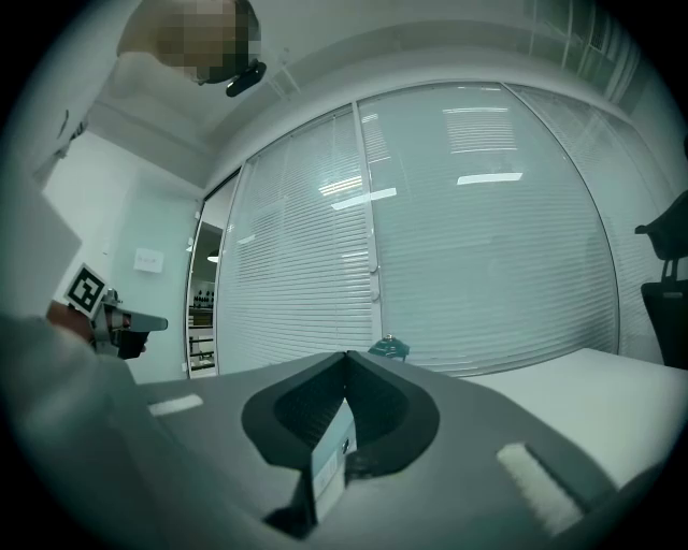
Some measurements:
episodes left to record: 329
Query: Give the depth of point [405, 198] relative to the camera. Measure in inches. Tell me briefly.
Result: Roughly 22.3 inches from the viewpoint.
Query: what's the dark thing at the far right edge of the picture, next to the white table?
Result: it looks like a black office chair.
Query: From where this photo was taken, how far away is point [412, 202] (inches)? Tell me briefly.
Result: About 21.8 inches from the camera.
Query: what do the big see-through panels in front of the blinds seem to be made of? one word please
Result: glass
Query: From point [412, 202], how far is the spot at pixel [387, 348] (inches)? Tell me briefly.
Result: approx 20.3 inches
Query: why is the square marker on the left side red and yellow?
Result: it isn't, the square marker on the left is black and white.
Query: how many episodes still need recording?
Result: 329 episodes
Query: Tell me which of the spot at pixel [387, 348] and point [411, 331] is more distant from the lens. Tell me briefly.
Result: The more distant is point [411, 331].
